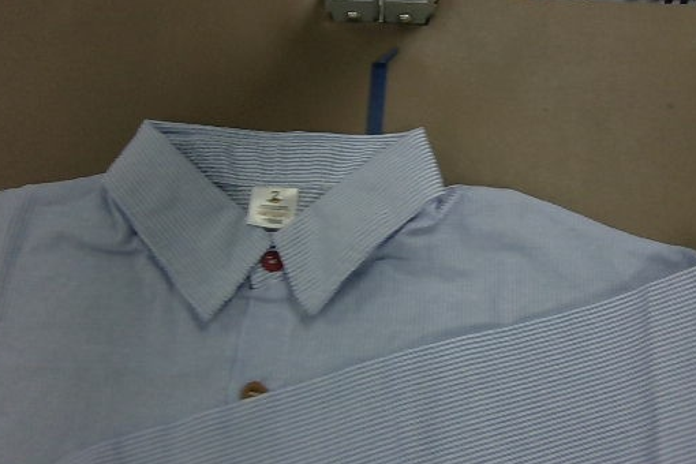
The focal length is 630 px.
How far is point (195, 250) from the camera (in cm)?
34.7
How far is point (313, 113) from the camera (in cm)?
38.3
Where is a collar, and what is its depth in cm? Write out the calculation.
Position in the image: (165, 175)
Edges: (129, 219), (399, 227)
Span in the image = sqrt((399 - 129)^2 + (227 - 219)^2) = 270 px
True span ≈ 14.9 cm
Depth = focal length * true span / span in the image = 630 * 14.9 / 270 = 34.8 cm
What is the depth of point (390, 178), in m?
0.357
